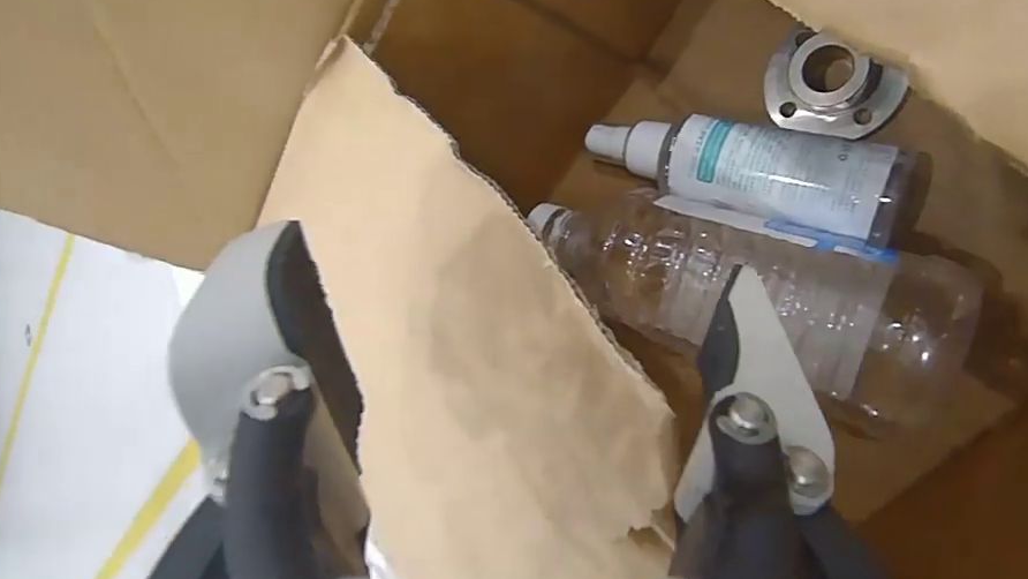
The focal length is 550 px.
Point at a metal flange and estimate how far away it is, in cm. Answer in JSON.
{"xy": [833, 82], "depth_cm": 23.4}
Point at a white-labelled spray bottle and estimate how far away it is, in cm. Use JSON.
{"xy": [772, 174], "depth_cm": 21.9}
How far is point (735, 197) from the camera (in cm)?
22.9
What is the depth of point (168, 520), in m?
2.019
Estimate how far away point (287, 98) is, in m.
0.186
